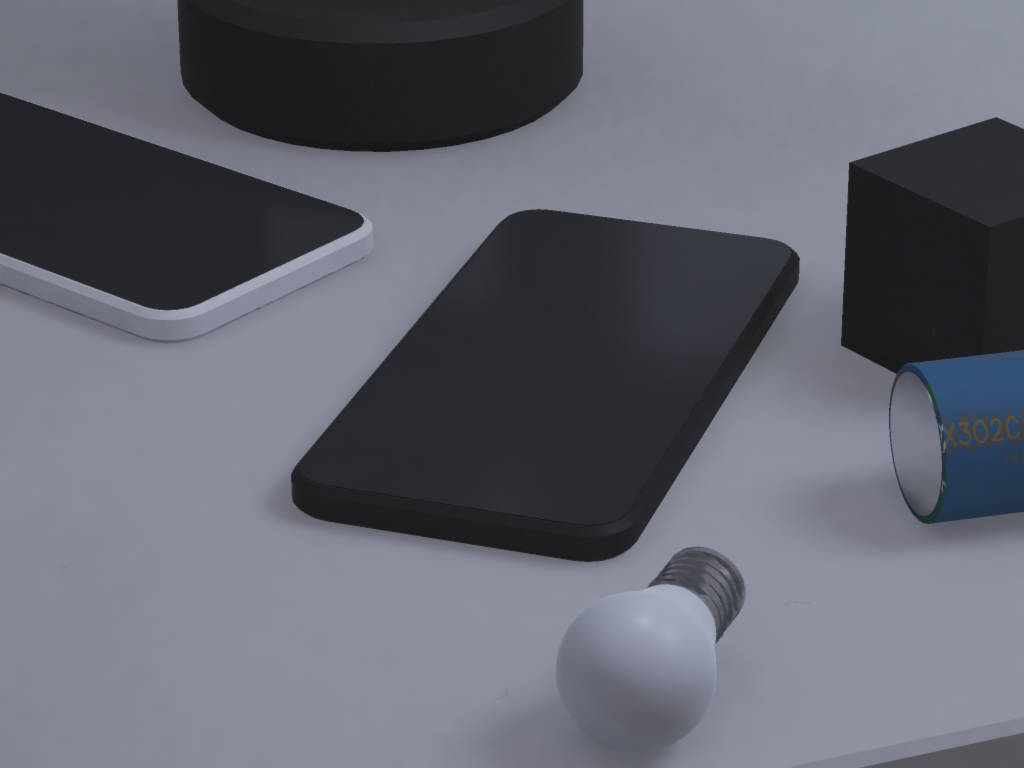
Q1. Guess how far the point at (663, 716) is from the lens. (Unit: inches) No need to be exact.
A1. 25

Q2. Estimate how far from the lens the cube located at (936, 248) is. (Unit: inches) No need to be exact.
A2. 30

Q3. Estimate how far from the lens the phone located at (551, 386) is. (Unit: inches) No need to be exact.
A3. 30

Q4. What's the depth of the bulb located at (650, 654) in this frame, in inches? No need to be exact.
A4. 25

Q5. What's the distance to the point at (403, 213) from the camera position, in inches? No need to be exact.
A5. 34

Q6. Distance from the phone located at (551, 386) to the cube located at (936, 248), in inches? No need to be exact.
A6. 3

